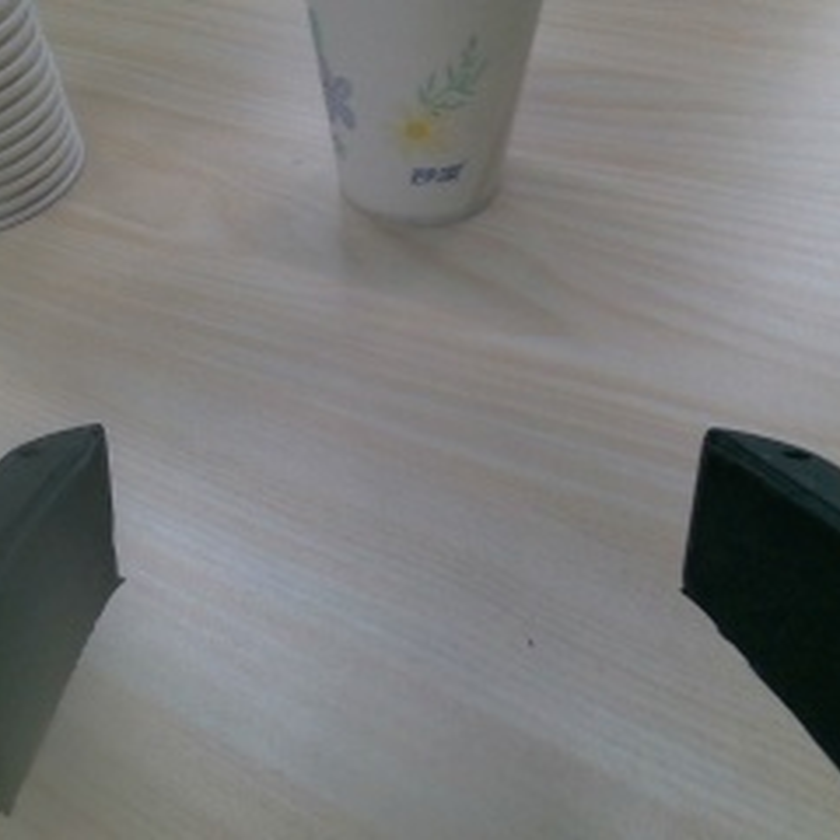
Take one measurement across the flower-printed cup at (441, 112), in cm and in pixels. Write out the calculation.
Physical span ≈ 5.1 cm
Endpoints: (330, 112), (512, 112)
Span in the image = 512 − 330 = 182 px
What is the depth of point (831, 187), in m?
0.23
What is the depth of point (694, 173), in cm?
24.1
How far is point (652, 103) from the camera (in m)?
0.27
